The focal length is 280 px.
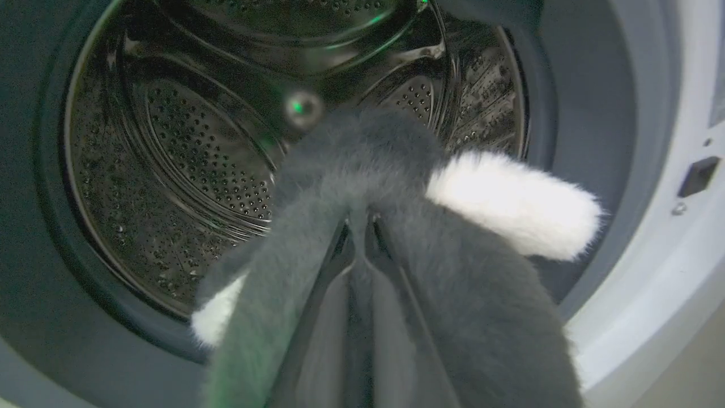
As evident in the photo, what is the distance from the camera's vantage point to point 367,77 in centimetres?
41.7

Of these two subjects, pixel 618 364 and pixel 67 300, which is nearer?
pixel 67 300

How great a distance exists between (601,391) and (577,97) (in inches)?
9.38

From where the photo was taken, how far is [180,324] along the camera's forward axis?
209 millimetres

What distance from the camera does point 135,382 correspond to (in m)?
0.153

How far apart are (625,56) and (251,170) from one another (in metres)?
0.458

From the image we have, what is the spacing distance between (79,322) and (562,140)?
291 mm

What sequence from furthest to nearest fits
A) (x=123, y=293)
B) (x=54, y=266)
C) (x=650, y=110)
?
(x=123, y=293), (x=54, y=266), (x=650, y=110)

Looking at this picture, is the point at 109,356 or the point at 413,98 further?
the point at 413,98

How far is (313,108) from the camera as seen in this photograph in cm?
43.2

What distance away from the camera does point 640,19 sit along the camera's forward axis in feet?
0.288

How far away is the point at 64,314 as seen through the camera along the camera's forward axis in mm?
139

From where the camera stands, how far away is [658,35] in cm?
8.8

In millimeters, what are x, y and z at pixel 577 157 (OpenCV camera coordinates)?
(123, -22, 150)

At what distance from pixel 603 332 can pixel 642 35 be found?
0.693 feet

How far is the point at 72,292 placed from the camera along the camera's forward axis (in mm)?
151

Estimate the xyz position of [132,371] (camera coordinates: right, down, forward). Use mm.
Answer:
(-134, 105, 158)
